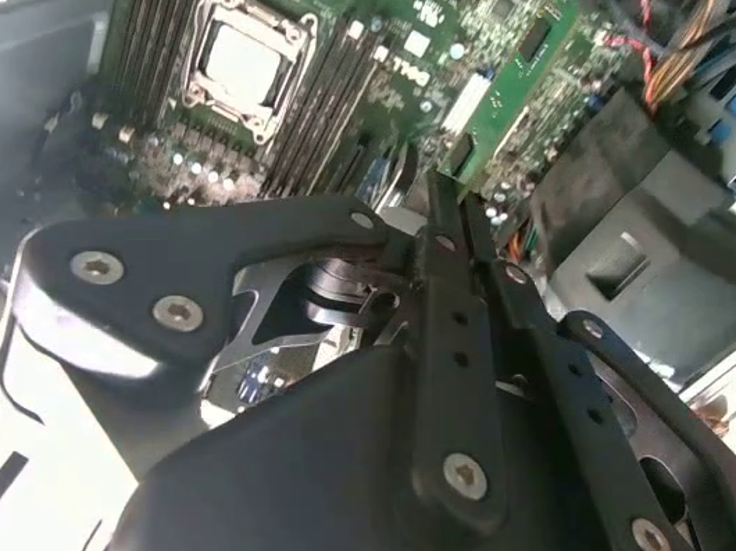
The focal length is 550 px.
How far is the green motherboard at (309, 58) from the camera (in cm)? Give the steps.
Real size ≈ 34.2 cm
Edges: (106, 47), (609, 76)
Apparent size = √((609 − 106)² + (76 − 47)²) = 504 px
Distance from the camera = focal length × real size / apparent size = 550 × 34.2 / 504 = 37.3 cm
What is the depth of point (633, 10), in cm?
26.8
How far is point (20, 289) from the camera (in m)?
0.070
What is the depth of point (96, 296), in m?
0.070
